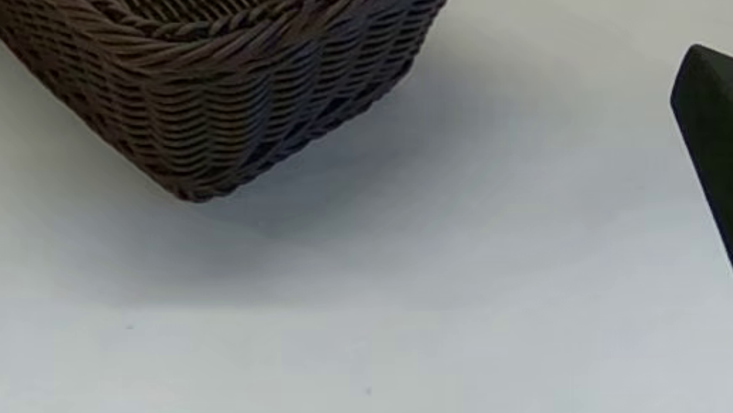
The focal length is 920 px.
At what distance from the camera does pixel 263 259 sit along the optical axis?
36.5cm

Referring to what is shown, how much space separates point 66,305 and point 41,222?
0.154ft

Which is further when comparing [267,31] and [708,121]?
[267,31]

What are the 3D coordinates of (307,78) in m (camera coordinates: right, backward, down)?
(-0.023, -0.353, -0.050)

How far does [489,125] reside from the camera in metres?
0.43

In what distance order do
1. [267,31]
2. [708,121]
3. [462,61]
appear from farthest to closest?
[462,61]
[267,31]
[708,121]

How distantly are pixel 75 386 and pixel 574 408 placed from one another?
0.559ft

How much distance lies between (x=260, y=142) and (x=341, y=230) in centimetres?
4.9

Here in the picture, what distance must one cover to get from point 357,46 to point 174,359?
0.14 m

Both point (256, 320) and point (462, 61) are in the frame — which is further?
point (462, 61)

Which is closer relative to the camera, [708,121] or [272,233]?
[708,121]

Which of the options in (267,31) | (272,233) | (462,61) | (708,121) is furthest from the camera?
(462,61)

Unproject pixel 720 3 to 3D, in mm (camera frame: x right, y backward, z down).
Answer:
(188, -513, -110)

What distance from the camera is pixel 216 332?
338mm

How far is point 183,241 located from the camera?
36.7cm

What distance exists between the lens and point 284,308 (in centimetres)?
34.8

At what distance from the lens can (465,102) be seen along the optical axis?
17.32 inches

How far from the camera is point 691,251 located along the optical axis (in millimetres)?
383

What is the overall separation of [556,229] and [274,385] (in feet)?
0.45

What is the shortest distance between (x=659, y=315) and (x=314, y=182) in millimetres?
143

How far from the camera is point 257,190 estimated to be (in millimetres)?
389

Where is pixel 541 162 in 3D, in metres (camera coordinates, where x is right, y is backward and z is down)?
(0.075, -0.415, -0.020)

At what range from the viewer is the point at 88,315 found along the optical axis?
0.34m
